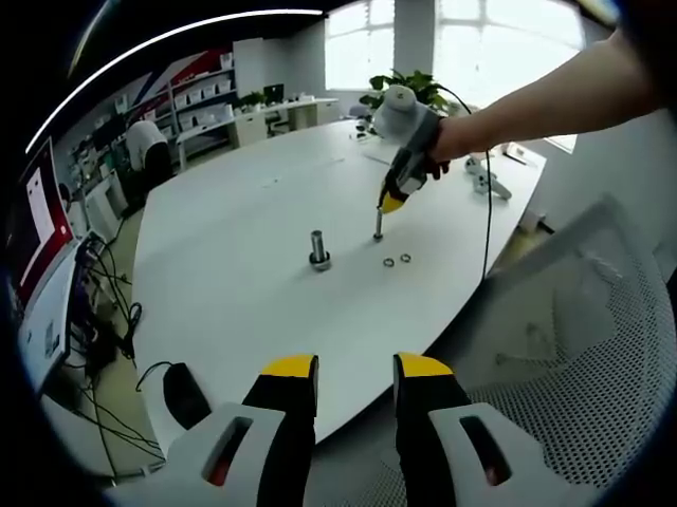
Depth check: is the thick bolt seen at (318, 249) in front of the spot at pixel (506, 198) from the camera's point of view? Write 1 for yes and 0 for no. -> 1
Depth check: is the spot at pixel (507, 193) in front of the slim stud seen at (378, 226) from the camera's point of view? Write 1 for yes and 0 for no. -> 0
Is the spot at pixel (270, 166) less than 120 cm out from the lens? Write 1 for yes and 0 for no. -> 1
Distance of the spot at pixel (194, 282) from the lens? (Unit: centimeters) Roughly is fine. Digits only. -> 35
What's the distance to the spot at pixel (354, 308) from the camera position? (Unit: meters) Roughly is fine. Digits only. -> 0.32
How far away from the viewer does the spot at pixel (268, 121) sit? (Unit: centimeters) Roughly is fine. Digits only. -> 362
